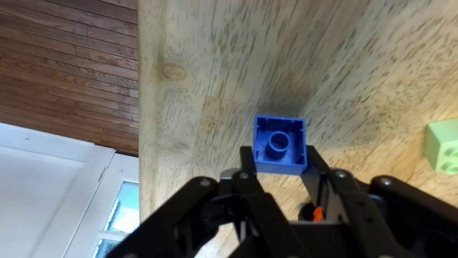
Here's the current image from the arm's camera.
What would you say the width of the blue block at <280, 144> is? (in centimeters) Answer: Approximately 3.1 cm
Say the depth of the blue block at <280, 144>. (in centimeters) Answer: Approximately 16.1 cm
